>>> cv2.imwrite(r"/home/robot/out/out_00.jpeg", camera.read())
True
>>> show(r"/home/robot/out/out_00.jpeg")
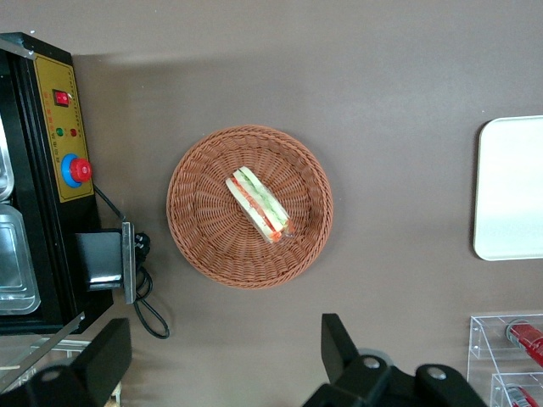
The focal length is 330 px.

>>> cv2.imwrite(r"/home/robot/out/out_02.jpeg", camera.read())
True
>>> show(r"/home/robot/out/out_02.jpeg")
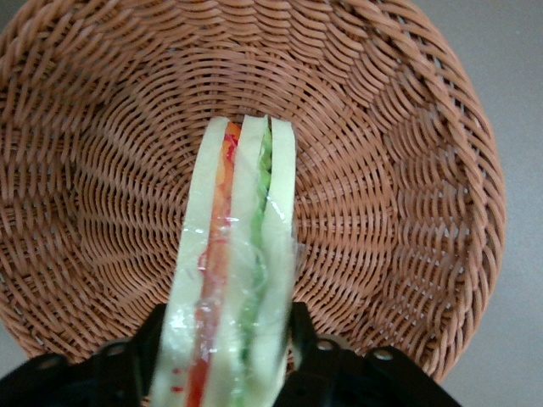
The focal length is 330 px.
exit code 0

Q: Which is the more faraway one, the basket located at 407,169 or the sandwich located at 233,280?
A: basket
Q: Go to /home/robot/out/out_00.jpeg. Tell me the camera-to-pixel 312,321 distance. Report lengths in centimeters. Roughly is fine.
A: 68
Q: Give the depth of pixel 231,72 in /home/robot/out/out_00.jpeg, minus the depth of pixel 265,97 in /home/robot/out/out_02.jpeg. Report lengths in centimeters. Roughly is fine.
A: 39
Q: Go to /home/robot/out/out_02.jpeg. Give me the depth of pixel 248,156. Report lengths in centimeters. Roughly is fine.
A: 16
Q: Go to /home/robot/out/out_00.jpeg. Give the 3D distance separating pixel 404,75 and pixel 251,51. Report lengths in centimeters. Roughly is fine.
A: 27
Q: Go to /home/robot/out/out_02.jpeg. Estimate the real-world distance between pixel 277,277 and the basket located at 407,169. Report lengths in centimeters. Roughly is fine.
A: 10
